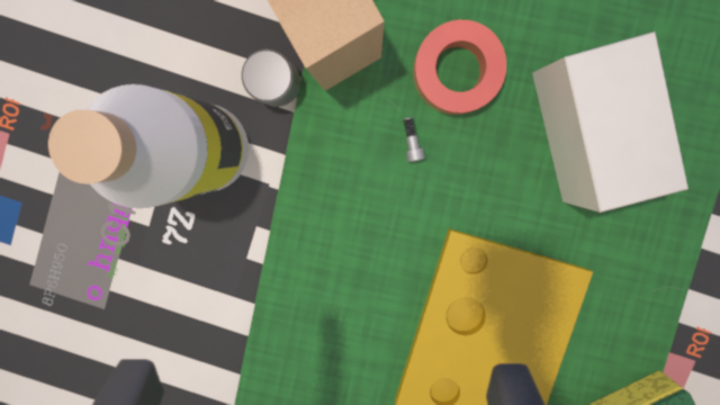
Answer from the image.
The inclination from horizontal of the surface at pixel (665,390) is 89°.
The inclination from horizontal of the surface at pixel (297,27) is 0°.
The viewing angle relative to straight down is 6°.
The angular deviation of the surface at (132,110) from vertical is 31°.
